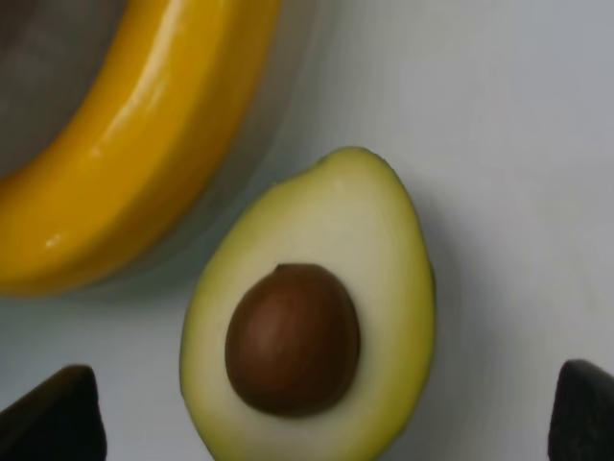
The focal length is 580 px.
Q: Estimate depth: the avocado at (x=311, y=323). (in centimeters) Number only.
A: 12.7
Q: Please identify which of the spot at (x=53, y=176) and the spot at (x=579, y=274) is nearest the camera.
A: spot at (x=53, y=176)
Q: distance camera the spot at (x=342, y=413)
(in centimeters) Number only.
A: 13.7
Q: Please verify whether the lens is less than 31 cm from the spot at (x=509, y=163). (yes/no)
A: yes
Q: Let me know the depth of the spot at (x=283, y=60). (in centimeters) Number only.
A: 16.8
